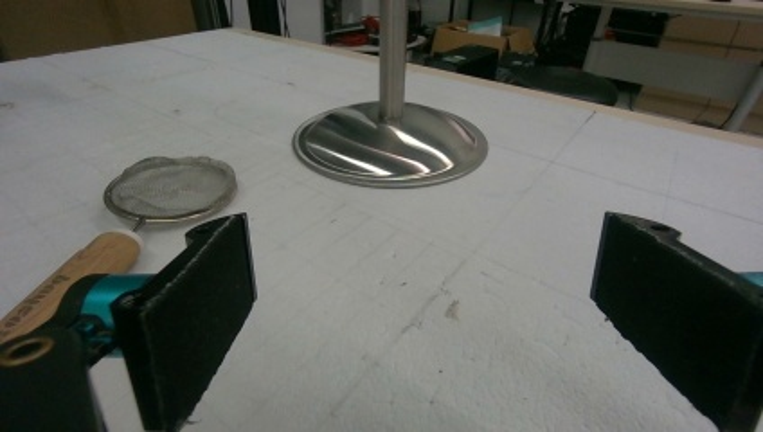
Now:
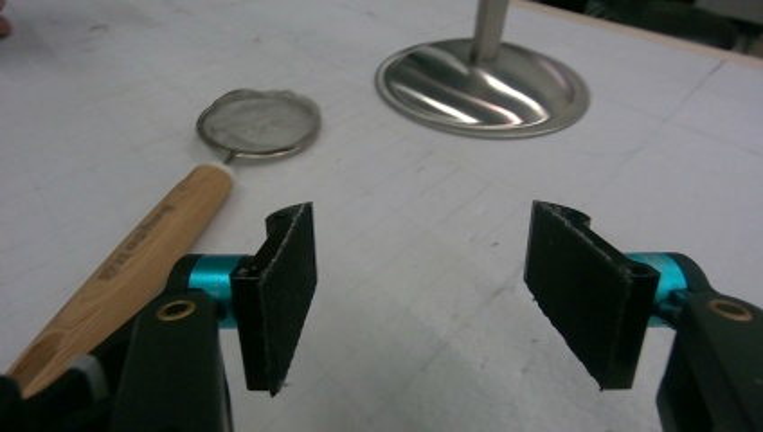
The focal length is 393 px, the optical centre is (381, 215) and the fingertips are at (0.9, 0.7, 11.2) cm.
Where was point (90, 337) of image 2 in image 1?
out of view
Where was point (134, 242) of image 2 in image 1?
[16, 317]
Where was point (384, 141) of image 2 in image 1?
[299, 197]
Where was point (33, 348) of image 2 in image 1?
out of view
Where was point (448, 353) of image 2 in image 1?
[358, 394]
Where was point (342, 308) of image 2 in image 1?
[253, 361]
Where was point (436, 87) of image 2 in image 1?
[350, 144]
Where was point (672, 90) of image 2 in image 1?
[555, 137]
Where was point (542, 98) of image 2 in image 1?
[447, 148]
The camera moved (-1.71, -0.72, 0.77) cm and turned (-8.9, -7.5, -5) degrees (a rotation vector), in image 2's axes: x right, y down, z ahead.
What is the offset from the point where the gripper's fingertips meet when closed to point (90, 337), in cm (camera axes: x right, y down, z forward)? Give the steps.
Same point in image 1: out of view, so can't triangulate
Estimated depth ~ 11.2 cm
Right of the camera = (x - centre x) * depth / focal length = (90 - 381) * 11.2 / 393 = -8.3 cm
Down from the camera = (y - centre y) * depth / focal length = (337 - 215) * 11.2 / 393 = 3.5 cm
Offset = (right, down, depth) - fingertips = (-8.3, 3.5, 11.2) - (0.9, 0.7, 11.2) = (-9.2, 2.8, 0.0) cm
Would closing now pinch that exact spot? no
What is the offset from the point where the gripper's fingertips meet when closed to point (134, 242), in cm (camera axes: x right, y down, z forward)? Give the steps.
Same point in image 1: (16, 317)
Lens distortion: small
Corrected for the turn = (16, 317) rotated by (8.9, 7.5, 5) degrees = (104, 221)
Shift in x = 104 - 134 = -30 px
Pixels from centre = 104 - 381 = -277 px
Depth = (focal length * move right - pixels from centre * move ahead) / shift = (393 * (-1.71) - (-277) * 0.77) / (-30) = (-672.03 - (-213.29)) / (-30) = -458.74 / (-30) = 15.3 cm
Right of the camera = (x - centre x) * depth / focal length = (134 - 381) * 15.3 / 393 = -9.6 cm
Down from the camera = (y - centre y) * depth / focal length = (242 - 215) * 15.3 / 393 = 1.1 cm
Offset = (right, down, depth) - fingertips = (-9.6, 1.1, 15.3) - (0.9, 0.7, 11.2) = (-10.5, 0.4, 4.1) cm
Would closing now pinch that exact spot? no
